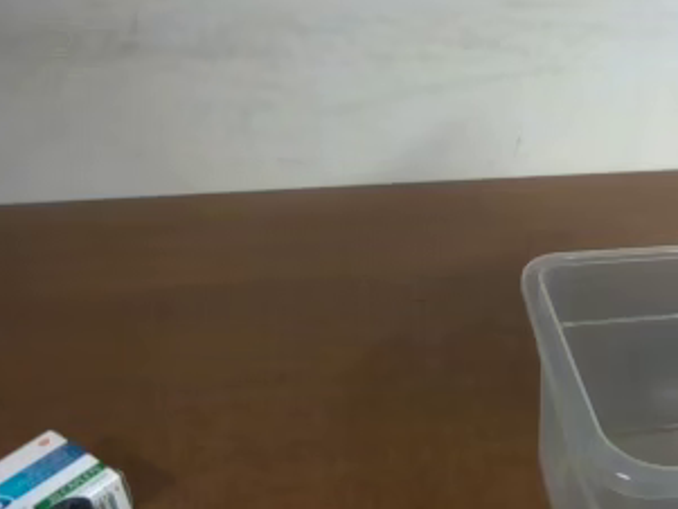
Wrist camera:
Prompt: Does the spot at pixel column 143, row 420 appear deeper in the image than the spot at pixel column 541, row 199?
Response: nope

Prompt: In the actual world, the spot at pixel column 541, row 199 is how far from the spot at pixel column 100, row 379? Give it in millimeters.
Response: approximately 350 mm

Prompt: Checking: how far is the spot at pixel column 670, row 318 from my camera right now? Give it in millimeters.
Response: approximately 303 mm

